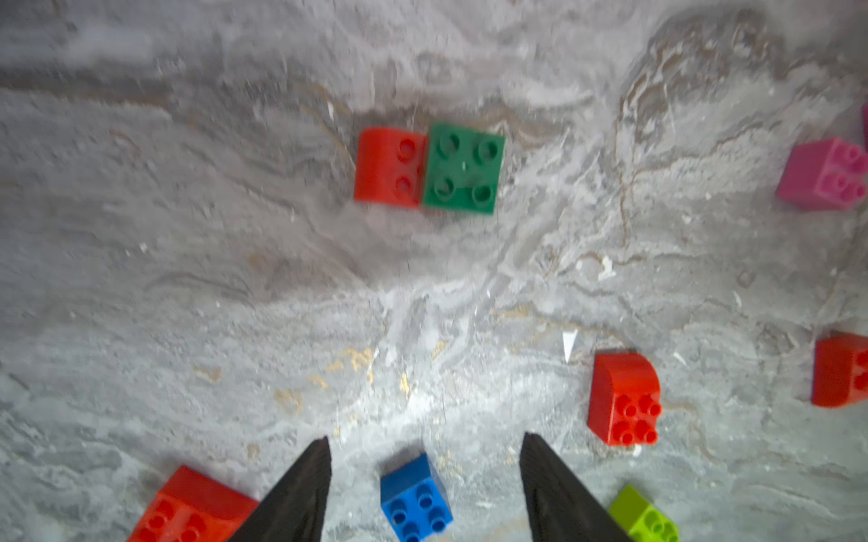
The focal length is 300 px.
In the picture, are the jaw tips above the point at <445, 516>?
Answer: yes
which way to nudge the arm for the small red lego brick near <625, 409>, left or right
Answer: right
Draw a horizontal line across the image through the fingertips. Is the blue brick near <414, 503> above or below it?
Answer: below
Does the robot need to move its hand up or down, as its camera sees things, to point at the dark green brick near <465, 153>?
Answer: up
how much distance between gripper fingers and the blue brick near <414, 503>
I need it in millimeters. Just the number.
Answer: 98
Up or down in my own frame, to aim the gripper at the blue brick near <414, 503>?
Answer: down
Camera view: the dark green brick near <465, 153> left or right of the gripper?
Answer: right
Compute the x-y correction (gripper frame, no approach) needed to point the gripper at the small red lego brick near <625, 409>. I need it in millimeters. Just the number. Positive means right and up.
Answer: 115, -55
